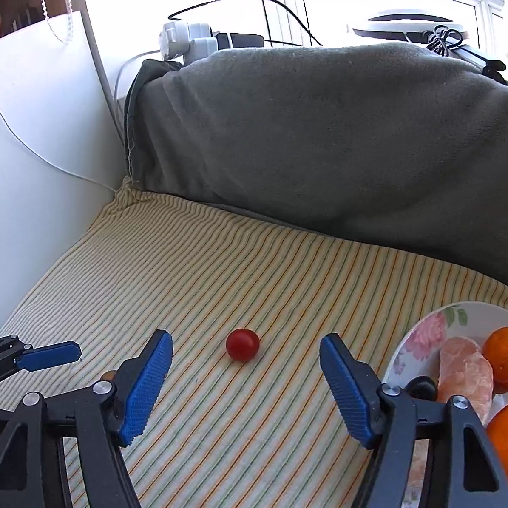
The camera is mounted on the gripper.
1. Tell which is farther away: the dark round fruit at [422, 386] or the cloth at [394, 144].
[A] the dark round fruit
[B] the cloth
B
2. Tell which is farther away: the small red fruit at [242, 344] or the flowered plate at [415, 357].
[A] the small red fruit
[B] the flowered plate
A
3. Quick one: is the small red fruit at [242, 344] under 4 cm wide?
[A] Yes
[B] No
A
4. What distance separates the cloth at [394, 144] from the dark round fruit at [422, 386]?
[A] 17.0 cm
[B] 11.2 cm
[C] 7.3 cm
A
